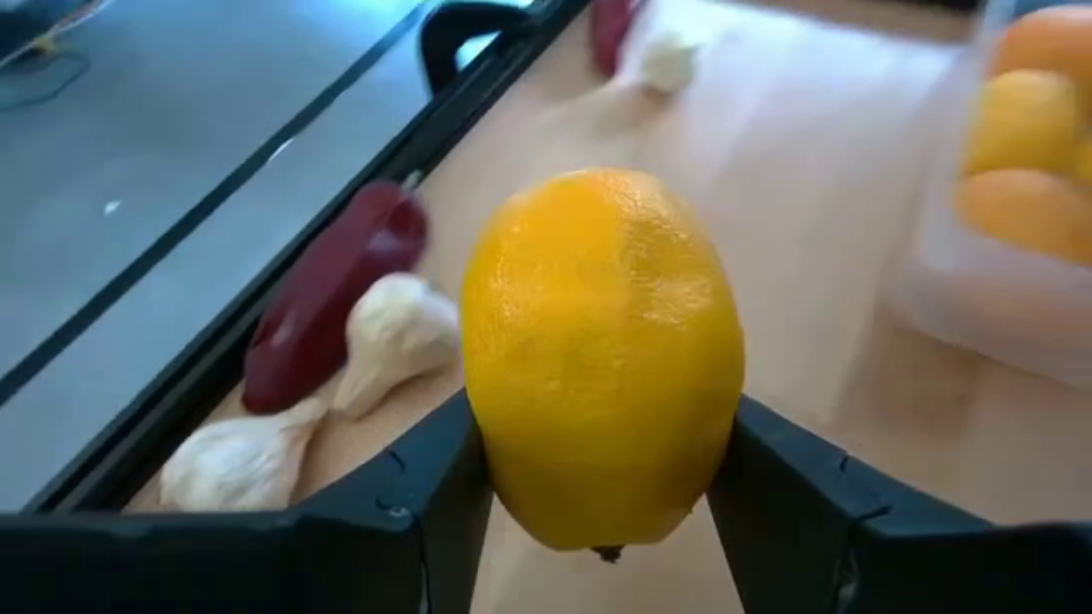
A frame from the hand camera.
Please tell me how long the yellow lemon at (x=601, y=348) is.
6.1cm
how far is it the yellow lemon at (x=601, y=348) to the dark red chili at (x=328, y=294)
19.8cm
Looking at the picture, what's the actual width of the yellow lemon at (x=601, y=348)?
4.3cm
What's the range from the camera to the dark red chili at (x=328, y=294)?
24.4cm
